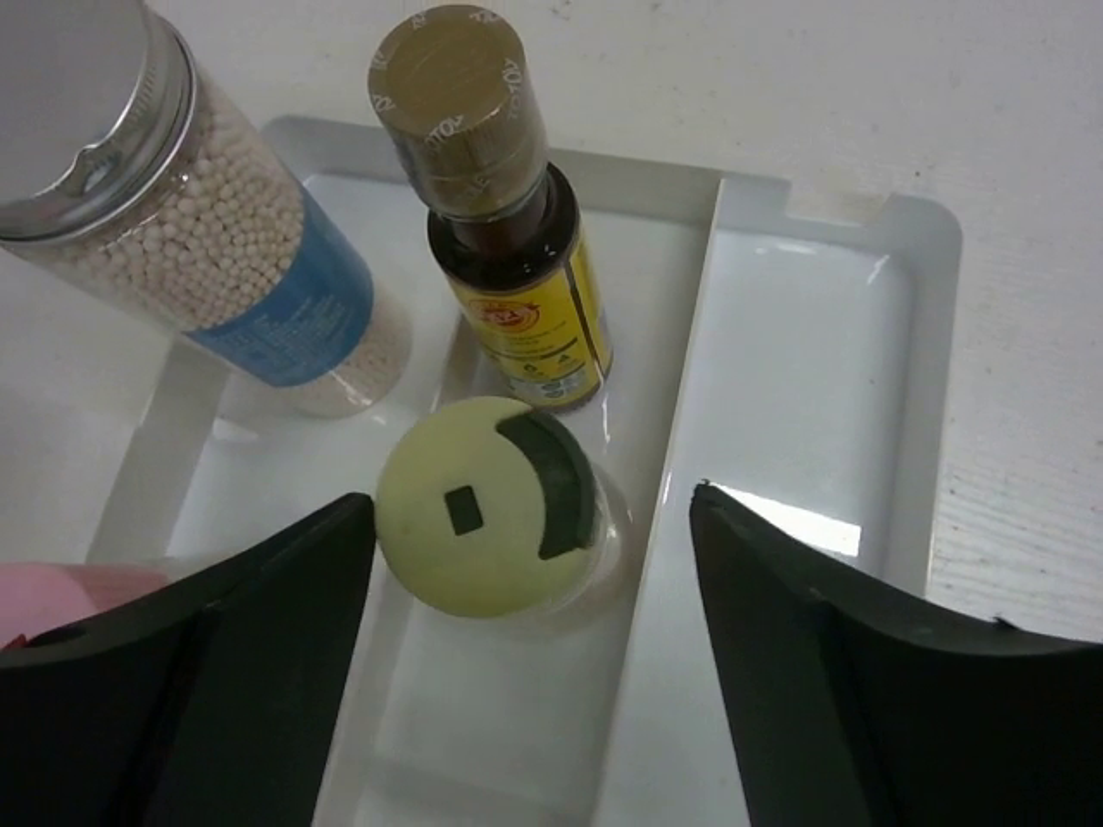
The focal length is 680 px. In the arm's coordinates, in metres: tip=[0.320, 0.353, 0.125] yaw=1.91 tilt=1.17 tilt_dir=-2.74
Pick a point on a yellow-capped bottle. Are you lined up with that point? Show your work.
Yellow-capped bottle: pixel (483, 509)
Spot straight below the gripper: (531, 507)
Offset right in the picture ≈ -0.009 m
Offset up in the picture ≈ -0.001 m
Picture right, in the arm's axes = (cos(yaw), sin(yaw)) = (cos(1.91), sin(1.91)) = (-0.333, 0.943)
Picture up, in the arm's axes = (-sin(yaw), cos(yaw)) = (-0.943, -0.333)
Move = offset right × picture right + offset up × picture up = -0.009 × (-0.333, 0.943) + (-0.001) × (-0.943, -0.333) = (0.004, -0.008) m
Target = tip + move = (0.320, 0.353) + (0.004, -0.008) = (0.324, 0.345) m
Distance to move = √(0.004² + (-0.008)²) = 0.009 m
Lined up (within 0.02 m)? 0.009 < 0.02, so yes
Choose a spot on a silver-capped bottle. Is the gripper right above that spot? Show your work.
Silver-capped bottle: pixel (259, 276)
Spot straight below the gripper: (531, 507)
Offset right in the picture ≈ -0.070 m
Offset up in the picture ≈ 0.062 m
Picture right, in the arm's axes = (cos(yaw), sin(yaw)) = (cos(1.91), sin(1.91)) = (-0.333, 0.943)
Picture up, in the arm's axes = (-sin(yaw), cos(yaw)) = (-0.943, -0.333)
Move = offset right × picture right + offset up × picture up = -0.070 × (-0.333, 0.943) + 0.062 × (-0.943, -0.333) = (-0.035, -0.087) m
Target = tip + move = (0.320, 0.353) + (-0.035, -0.087) = (0.285, 0.266) m
Distance to move = √((-0.035)² + (-0.087)²) = 0.094 m
Lined up (within 0.02 m)? 0.094 ≥ 0.02, so no
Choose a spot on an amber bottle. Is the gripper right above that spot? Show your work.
Amber bottle: pixel (517, 293)
Spot straight below the gripper: (531, 507)
Offset right in the picture ≈ -0.003 m
Offset up in the picture ≈ 0.051 m
Picture right, in the arm's axes = (cos(yaw), sin(yaw)) = (cos(1.91), sin(1.91)) = (-0.333, 0.943)
Picture up, in the arm's axes = (-sin(yaw), cos(yaw)) = (-0.943, -0.333)
Move = offset right × picture right + offset up × picture up = -0.003 × (-0.333, 0.943) + 0.051 × (-0.943, -0.333) = (-0.047, -0.020) m
Target = tip + move = (0.320, 0.353) + (-0.047, -0.020) = (0.273, 0.333) m
Distance to move = √((-0.047)² + (-0.020)²) = 0.051 m
Lined up (within 0.02 m)? 0.051 ≥ 0.02, so no
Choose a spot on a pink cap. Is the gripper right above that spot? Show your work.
Pink cap: pixel (52, 586)
Spot straight below the gripper: (531, 507)
Offset right in the picture ≈ -0.104 m
Offset up in the picture ≈ -0.016 m
Picture right, in the arm's axes = (cos(yaw), sin(yaw)) = (cos(1.91), sin(1.91)) = (-0.333, 0.943)
Picture up, in the arm's axes = (-sin(yaw), cos(yaw)) = (-0.943, -0.333)
Move = offset right × picture right + offset up × picture up = -0.104 × (-0.333, 0.943) + (-0.016) × (-0.943, -0.333) = (0.050, -0.093) m
Target = tip + move = (0.320, 0.353) + (0.050, -0.093) = (0.370, 0.260) m
Distance to move = √(0.050² + (-0.093)²) = 0.106 m
Lined up (within 0.02 m)? 0.106 ≥ 0.02, so no
